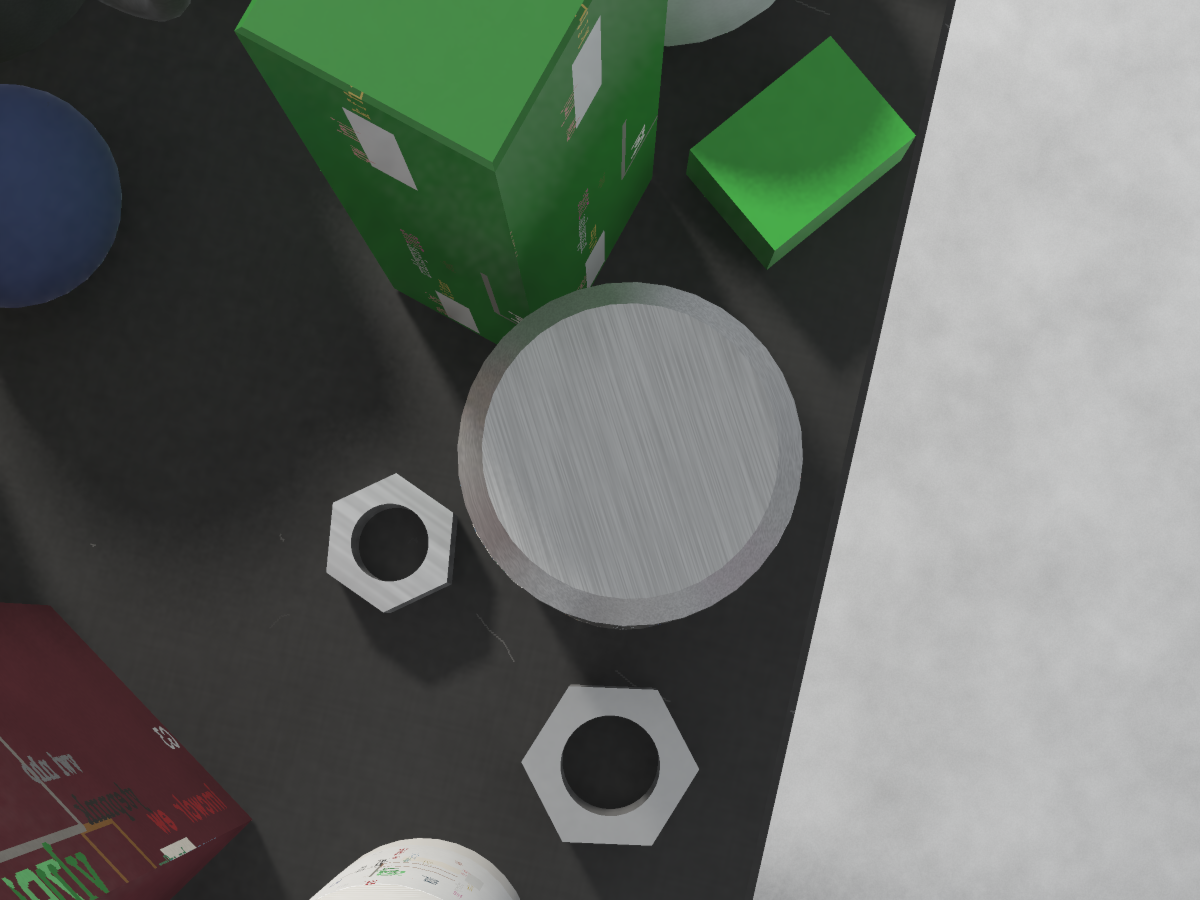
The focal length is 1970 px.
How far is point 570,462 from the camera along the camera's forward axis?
0.298 m

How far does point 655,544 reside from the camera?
297mm

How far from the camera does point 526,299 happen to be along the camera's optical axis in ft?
1.126

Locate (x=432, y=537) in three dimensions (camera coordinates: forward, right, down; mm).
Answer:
(418, -35, 19)

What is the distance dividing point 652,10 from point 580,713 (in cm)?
16.2

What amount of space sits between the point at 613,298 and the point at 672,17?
116 mm

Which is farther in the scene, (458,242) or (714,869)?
(714,869)

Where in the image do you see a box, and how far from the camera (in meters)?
[473, 135], 0.249 meters

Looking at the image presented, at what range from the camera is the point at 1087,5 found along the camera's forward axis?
42.47 inches

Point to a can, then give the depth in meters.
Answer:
(630,454), 0.298 meters

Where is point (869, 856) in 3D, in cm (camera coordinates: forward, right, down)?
(103.6, 14.2, 21.4)

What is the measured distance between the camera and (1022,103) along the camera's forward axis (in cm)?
107.4

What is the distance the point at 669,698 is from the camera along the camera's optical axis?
428 millimetres

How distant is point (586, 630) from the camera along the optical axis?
429 mm

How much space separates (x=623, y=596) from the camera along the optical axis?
296 mm

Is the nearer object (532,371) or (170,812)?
(532,371)

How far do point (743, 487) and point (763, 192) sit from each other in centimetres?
13.3

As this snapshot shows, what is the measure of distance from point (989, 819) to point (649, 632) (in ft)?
2.155

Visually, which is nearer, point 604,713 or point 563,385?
point 563,385
